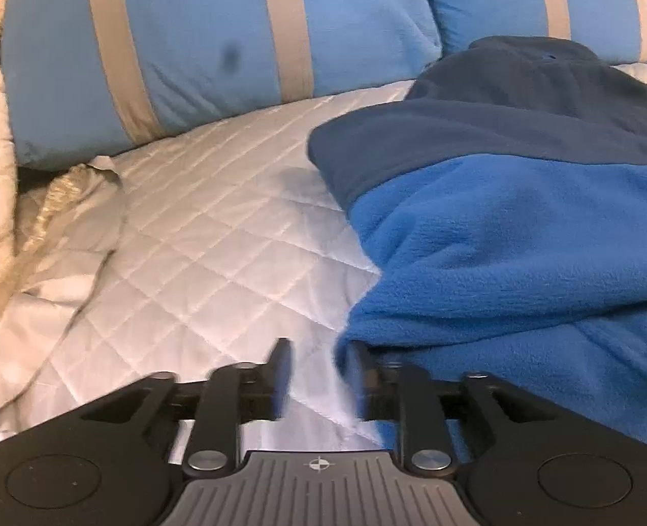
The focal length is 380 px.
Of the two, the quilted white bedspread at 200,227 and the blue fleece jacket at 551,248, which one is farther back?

The quilted white bedspread is the more distant one.

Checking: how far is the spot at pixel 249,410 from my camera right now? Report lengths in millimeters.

About 93 mm.

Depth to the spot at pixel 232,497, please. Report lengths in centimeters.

It's 5.2 cm away.

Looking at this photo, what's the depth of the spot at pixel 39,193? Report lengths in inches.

I'd estimate 15.8 in.

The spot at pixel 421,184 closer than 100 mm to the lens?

no

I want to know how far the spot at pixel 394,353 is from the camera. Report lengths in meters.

Depth: 0.154 m.

